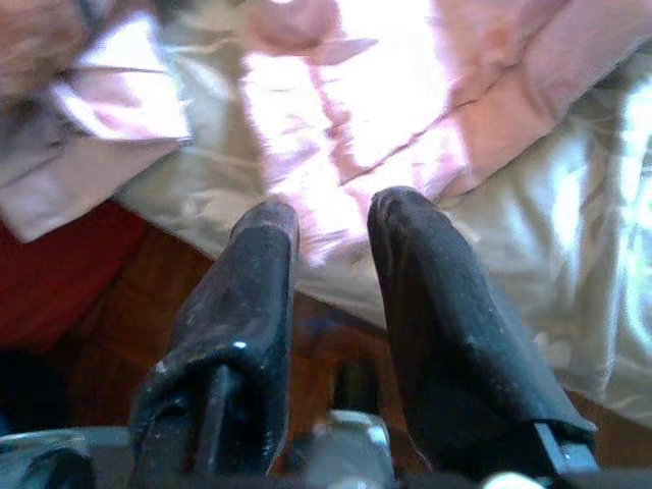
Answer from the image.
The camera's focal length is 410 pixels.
[request] what depth is the quilt near (408, 93) at
A: 51 centimeters
B: 73 centimeters
C: 25 centimeters
D: 36 centimeters
[reply] C
[request] Now determine: point (530, 146) or point (22, 17), which is farther from the camera?
A: point (22, 17)
B: point (530, 146)
[reply] B
[request] Which is farther away in this picture, point (42, 189) or point (254, 251)?
A: point (42, 189)
B: point (254, 251)
[reply] A
[request] Compute the depth of point (68, 163) in camera coordinates.
A: 48 centimeters
B: 11 centimeters
C: 29 centimeters
D: 18 centimeters
[reply] C
[request] How far back from the lens is point (357, 48)?
A: 52 centimeters
B: 24 centimeters
C: 113 centimeters
[reply] B
[request] What is the distance between the camera and point (375, 80)?
A: 25 centimeters
B: 9 centimeters
C: 5 centimeters
D: 15 centimeters
[reply] A
[request] Calculate the distance from point (375, 80) to the quilt near (408, 93). No need to be exact.
[reply] 2 centimeters
